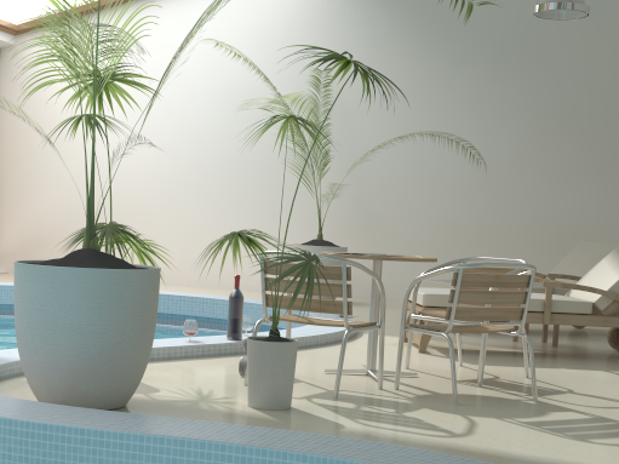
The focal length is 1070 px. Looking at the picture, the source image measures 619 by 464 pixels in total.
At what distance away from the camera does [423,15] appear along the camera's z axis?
12858 mm

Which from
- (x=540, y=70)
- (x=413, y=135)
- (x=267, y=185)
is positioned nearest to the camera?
(x=413, y=135)

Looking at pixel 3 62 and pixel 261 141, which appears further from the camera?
pixel 3 62

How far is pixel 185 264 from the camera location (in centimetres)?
1370

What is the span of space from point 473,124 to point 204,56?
11.5 feet

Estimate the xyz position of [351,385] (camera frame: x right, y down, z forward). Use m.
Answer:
(0.24, 0.86, 5.93)

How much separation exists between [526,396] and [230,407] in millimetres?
1795

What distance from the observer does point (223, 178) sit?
44.5 feet

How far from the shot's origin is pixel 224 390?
5.51 metres

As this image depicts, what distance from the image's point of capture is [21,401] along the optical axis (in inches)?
174

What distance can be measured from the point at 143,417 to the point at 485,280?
2.18 m

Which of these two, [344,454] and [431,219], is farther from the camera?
[431,219]

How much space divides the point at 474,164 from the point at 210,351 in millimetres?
6521

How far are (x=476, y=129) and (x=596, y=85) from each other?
1399mm

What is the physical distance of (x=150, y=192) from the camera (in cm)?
1385

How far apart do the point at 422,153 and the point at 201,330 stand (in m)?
3.64

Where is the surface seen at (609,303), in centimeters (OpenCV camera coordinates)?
(218, 52, 784)

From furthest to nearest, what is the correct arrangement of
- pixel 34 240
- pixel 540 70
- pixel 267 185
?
pixel 34 240 → pixel 267 185 → pixel 540 70

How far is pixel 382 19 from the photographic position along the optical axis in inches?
512

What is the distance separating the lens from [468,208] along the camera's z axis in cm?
1267

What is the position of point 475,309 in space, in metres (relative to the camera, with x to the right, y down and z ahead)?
(0.87, 0.41, 5.66)

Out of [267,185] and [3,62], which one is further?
[3,62]

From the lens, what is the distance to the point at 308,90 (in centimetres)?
1325
